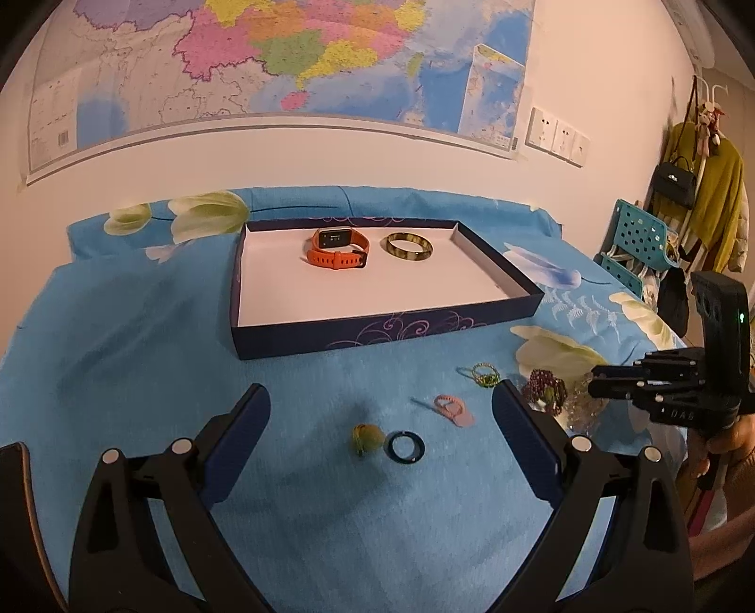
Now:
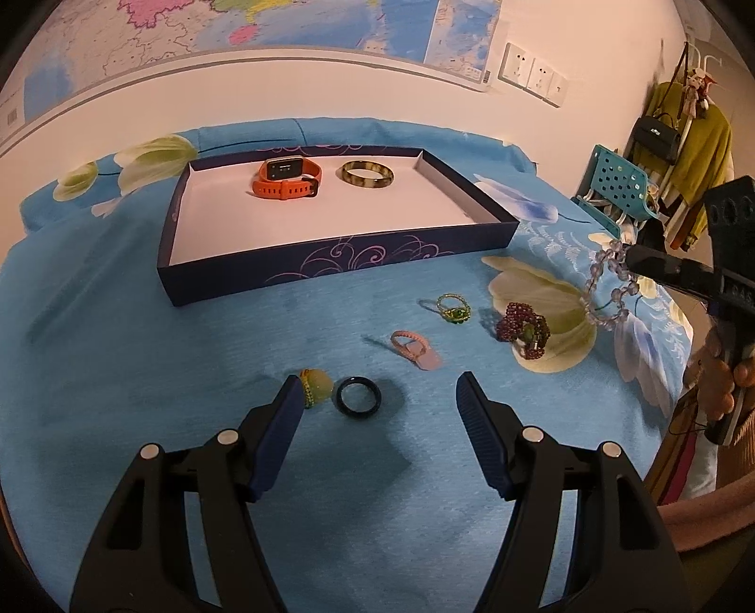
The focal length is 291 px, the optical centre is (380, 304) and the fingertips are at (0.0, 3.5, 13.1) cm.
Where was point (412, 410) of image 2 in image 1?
[449, 459]
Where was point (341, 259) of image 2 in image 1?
[392, 331]
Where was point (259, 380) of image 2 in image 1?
[321, 433]
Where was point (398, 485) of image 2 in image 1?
[435, 520]
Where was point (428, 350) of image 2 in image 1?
[464, 411]
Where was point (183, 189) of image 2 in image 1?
[242, 250]
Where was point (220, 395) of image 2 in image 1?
[285, 445]
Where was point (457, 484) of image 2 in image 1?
[483, 520]
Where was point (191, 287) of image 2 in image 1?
[259, 346]
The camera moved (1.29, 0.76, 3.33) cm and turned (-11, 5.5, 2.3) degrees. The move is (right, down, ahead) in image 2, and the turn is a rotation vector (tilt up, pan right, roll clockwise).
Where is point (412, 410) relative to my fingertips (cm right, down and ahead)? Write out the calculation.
Match in image 1: (449, 459)
Lens distortion: too large to triangulate
Depth by eye ≈ 14.2 cm
Right of the camera ≈ 1.7 cm
Down from the camera ≈ 5.5 cm
Offset = (right, down, depth) - fingertips = (1.7, 5.5, 14.2) - (0.0, 3.5, 13.1) = (1.7, 2.0, 1.1) cm
If I closed now, would that point be between the fingertips? no
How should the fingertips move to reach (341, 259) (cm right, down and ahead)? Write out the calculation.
Match in image 1: (392, 331)
Lens distortion: small
Without the rotation = (392, 331) rotated by (11, -5.5, -2.3) degrees = (364, 275)
Disparity in x = 364 - 341 = 23 px
Pixels from centre = 364 - 380 = -16 px
Depth = (focal length · move right - pixels from centre · move ahead) / disparity = (291 · 1.29 - (-16) · 3.33) / 23 = (375.39 - (-53.28)) / 23 = 428.67 / 23 = 18.6 cm
Right of the camera = (x - centre x) · depth / focal length = (341 - 380) · 18.6 / 291 = -2.5 cm
Down from the camera = (y - centre y) · depth / focal length = (259 - 304) · 18.6 / 291 = -2.9 cm
Offset = (right, down, depth) - fingertips = (-2.5, -2.9, 18.6) - (0.0, 3.5, 13.1) = (-2.5, -6.4, 5.5) cm
If I closed now, would that point be between the fingertips? no
